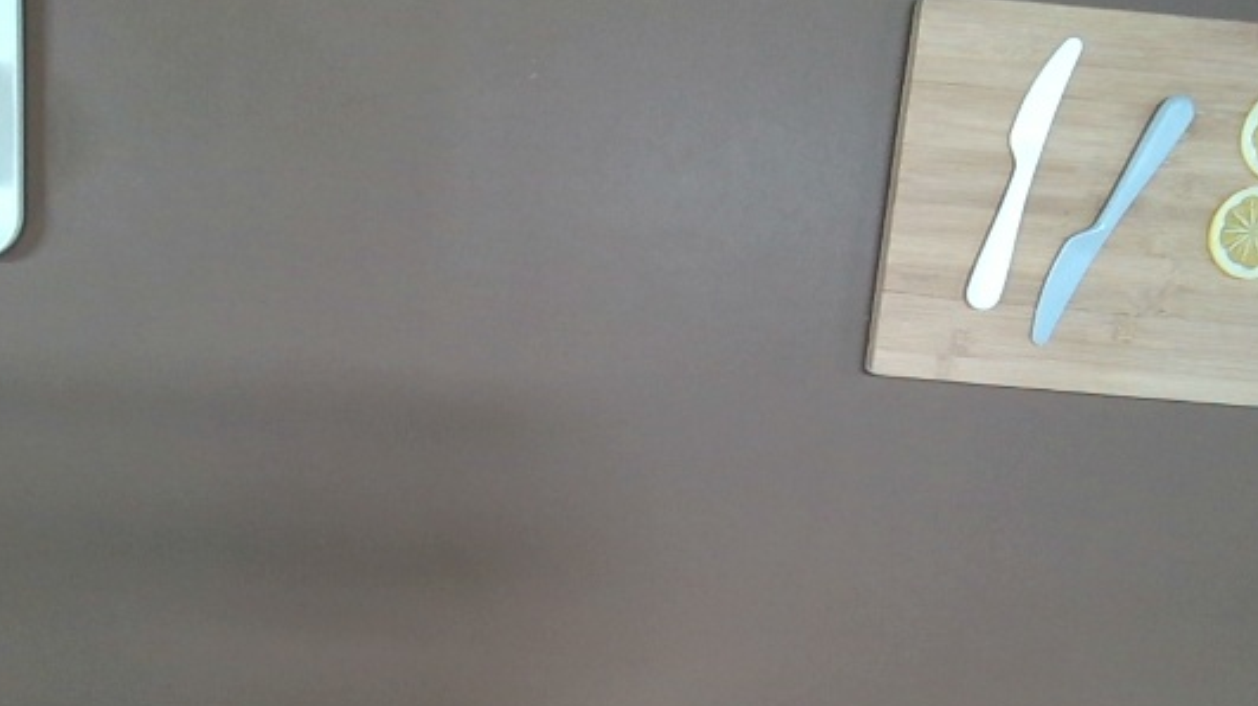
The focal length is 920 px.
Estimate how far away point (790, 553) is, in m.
0.66
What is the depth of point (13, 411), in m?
0.63
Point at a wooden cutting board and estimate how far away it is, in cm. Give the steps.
Location: (1157, 325)
Edge pixels: (1110, 393), (1145, 16)
Size in pixels = √((1145 − 1110)² + (393 − 16)²) = 379 px
Real size ≈ 24.2 cm
Distance = focal length × real size / size in pixels = 920 × 24.2 / 379 = 58.7 cm
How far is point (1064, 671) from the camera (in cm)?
68.1
